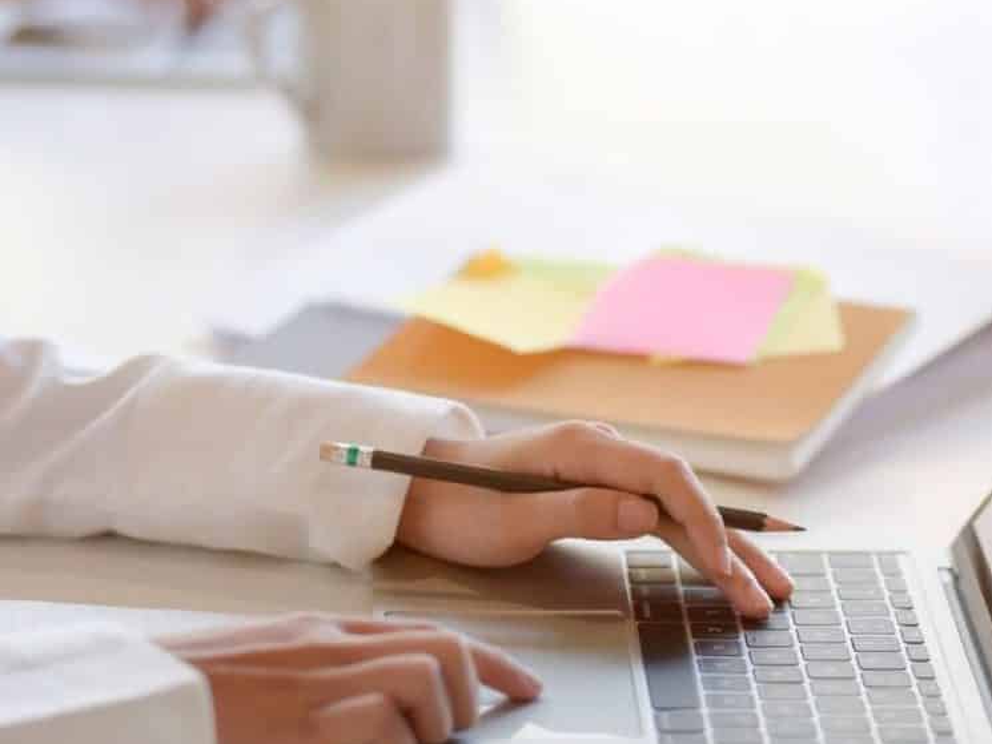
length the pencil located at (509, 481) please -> 17 centimeters
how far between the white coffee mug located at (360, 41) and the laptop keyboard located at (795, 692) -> 72 centimeters
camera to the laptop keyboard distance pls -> 109 centimeters
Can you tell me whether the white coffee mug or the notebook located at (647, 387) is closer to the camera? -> The notebook
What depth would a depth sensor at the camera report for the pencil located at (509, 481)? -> 118 centimeters
